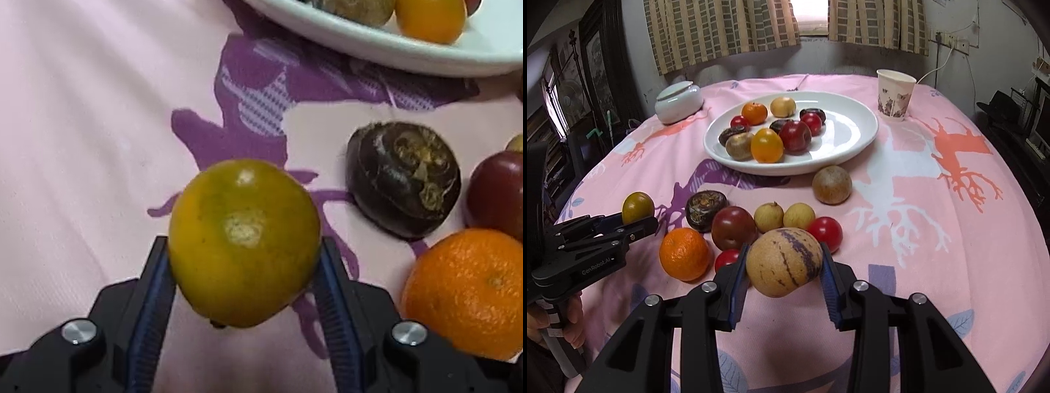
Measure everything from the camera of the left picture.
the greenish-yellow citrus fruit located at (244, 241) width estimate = 3.8 centimeters.
